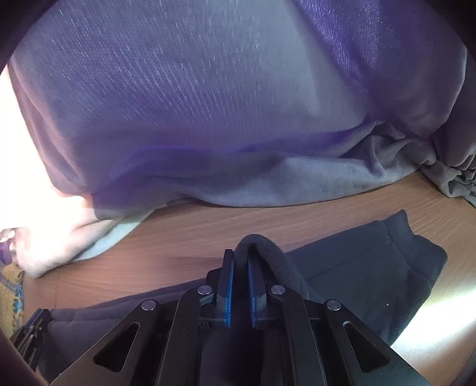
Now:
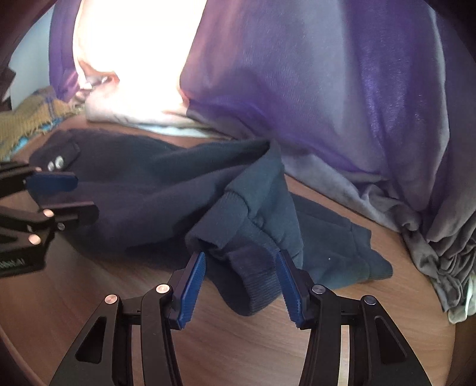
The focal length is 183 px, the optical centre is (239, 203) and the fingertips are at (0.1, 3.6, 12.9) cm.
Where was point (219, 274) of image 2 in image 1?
out of view
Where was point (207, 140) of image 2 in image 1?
[143, 229]
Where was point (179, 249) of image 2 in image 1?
out of view
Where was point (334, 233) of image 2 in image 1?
[376, 259]
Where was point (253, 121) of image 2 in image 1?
[175, 167]
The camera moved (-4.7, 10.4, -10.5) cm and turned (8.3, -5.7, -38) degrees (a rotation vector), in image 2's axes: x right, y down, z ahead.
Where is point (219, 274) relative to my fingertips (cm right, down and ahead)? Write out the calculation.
Match in image 1: out of view, so can't triangulate
Estimated depth ≈ 12.8 cm
Right of the camera ≈ -1.5 cm
Down from the camera ≈ 5.3 cm
Offset = (right, down, depth) - fingertips = (-1.5, 5.3, 12.8) - (0.1, 3.6, 12.9) = (-1.6, 1.7, -0.1) cm
Is that point where the fingertips would close? maybe
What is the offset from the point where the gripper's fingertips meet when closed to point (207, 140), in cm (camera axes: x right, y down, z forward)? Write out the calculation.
Match in image 1: (143, 229)
Lens distortion: significant, but it mostly cancels in the depth
Without the rotation = (143, 229) rotated by (-8.3, 5.7, 38) degrees = (159, 196)
Parallax in y = 196 - 140 = 56 px
Pixels from centre = 196 - 203 = -7 px
Depth = (focal length × move down - pixels from centre × move ahead) / parallax = (183 × 10.4 - (-7) × (-10.5)) / 56 = (1903.2 - 73.5) / 56 = 1829.7 / 56 = 32.7 cm
Right of the camera ≈ -6.0 cm
Down from the camera ≈ -11.9 cm
Offset = (right, down, depth) - fingertips = (-6.0, -11.9, 32.7) - (0.1, 3.6, 12.9) = (-6.1, -15.5, 19.8) cm
Is that point where the fingertips would close? no
